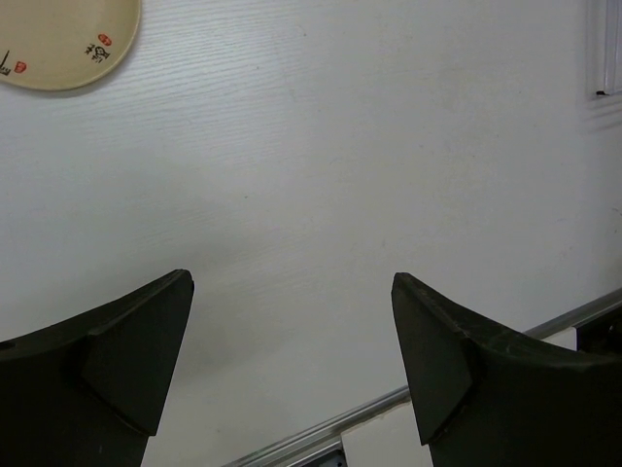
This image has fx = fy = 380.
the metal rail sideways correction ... right by 2.1 centimetres
